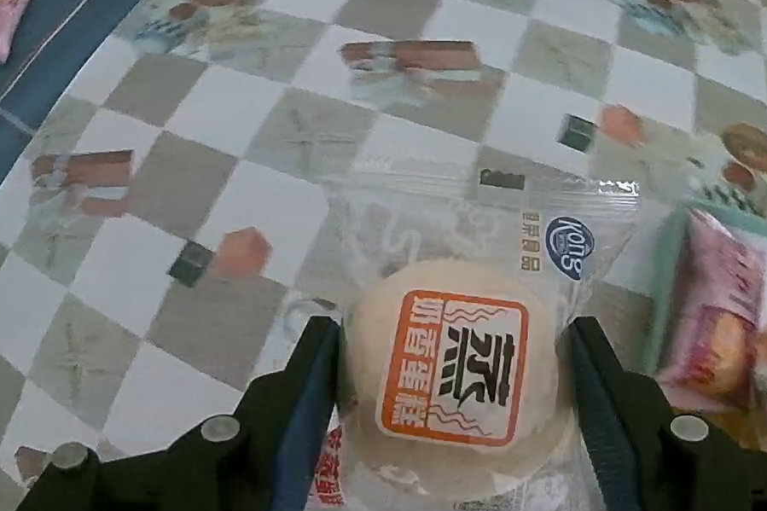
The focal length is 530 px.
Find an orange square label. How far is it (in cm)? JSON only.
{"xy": [457, 361], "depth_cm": 9.3}
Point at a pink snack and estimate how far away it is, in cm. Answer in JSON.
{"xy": [717, 287], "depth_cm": 23.1}
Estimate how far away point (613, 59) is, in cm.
35.9
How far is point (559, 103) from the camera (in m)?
0.334
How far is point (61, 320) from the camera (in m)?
0.242
